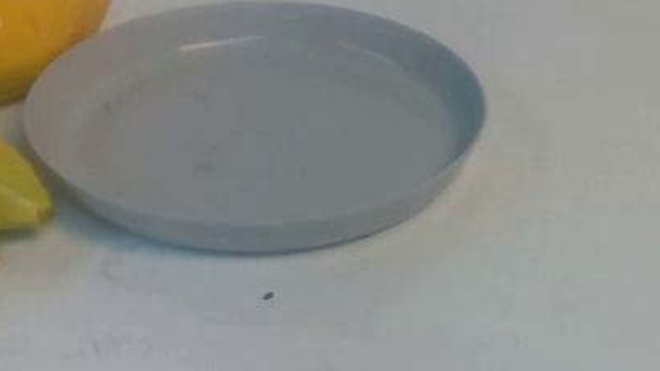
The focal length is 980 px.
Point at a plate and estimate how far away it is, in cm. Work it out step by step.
Location: (253, 127)
Edges: (26, 126), (479, 126)
Size in the image = 479 − 26 = 453 px
Physical size ≈ 19.4 cm
Distance = focal length × physical size / size in the image = 980 × 19.4 / 453 = 42.0 cm
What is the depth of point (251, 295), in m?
0.369
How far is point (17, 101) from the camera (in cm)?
45.9
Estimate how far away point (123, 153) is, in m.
0.430
